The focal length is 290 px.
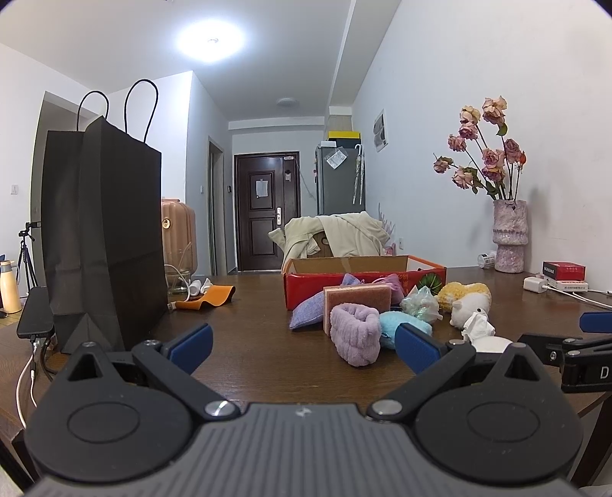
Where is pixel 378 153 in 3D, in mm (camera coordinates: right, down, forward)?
(684, -950, 2521)

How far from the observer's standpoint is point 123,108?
2517mm

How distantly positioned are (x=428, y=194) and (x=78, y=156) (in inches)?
64.62

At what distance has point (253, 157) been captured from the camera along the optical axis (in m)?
4.67

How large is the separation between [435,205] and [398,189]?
2.077 ft

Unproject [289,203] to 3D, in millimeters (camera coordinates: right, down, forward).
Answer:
(-270, -869, 4781)

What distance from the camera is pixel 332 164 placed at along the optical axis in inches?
122.41

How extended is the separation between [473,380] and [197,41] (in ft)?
9.71

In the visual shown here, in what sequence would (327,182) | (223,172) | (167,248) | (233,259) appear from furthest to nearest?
(233,259), (223,172), (327,182), (167,248)

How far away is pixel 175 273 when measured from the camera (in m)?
0.67

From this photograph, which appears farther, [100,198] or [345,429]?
[100,198]

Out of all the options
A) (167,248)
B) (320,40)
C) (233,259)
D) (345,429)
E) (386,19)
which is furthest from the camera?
(233,259)

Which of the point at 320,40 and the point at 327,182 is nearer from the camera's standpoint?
the point at 320,40

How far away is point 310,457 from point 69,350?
423mm

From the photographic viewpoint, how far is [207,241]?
11.453 ft

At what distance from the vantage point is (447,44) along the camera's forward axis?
98.2 centimetres

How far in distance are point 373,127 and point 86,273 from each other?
2769 mm

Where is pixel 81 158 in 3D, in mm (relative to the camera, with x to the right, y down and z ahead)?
(-297, -127, 276)

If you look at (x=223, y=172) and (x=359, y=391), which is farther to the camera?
(x=223, y=172)

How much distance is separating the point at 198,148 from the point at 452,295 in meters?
3.23

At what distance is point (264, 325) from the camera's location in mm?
446

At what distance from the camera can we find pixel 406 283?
50.9cm

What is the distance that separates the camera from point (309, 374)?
0.959 ft
